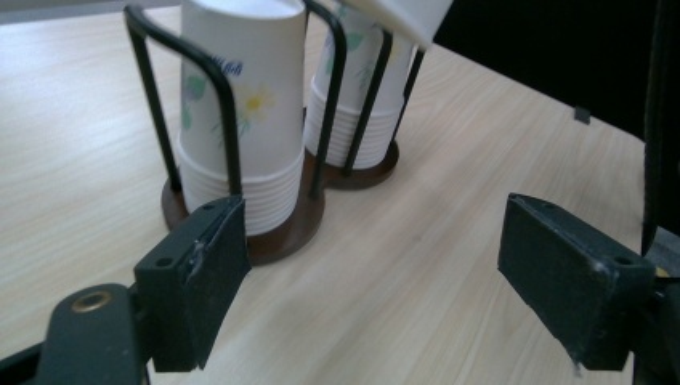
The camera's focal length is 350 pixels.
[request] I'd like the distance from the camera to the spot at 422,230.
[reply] It's about 10.4 in away.
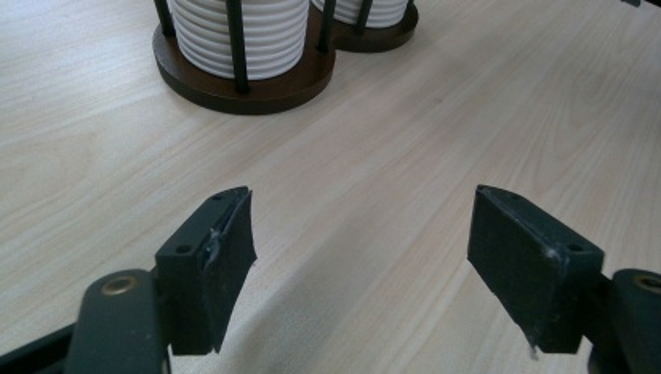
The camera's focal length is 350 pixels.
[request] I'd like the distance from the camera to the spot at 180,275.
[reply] It's about 2.6 in away.
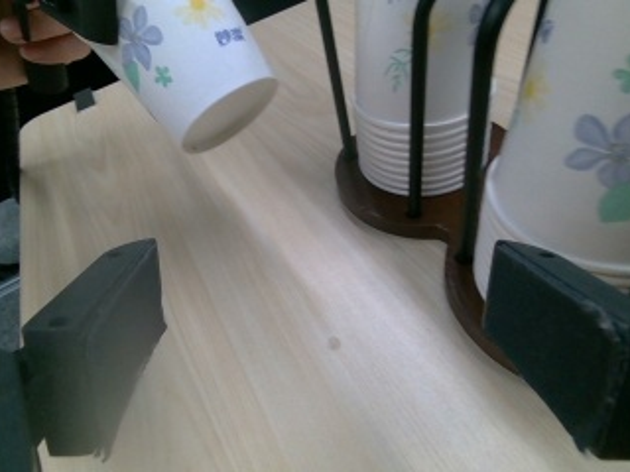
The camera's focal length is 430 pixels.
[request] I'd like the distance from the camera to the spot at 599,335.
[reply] It's about 2.7 in away.
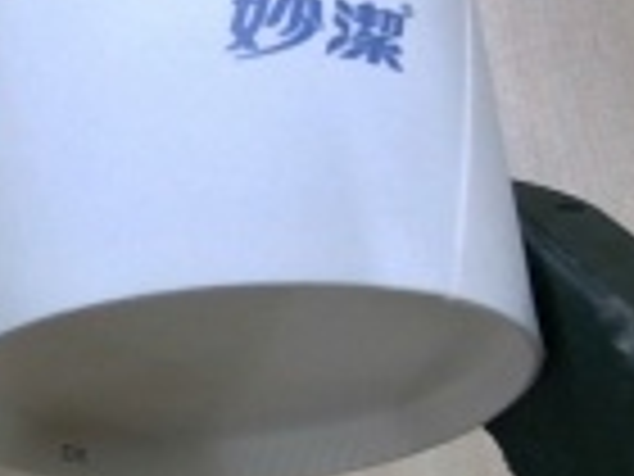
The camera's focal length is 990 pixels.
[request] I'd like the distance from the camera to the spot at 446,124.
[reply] It's about 3.0 in away.
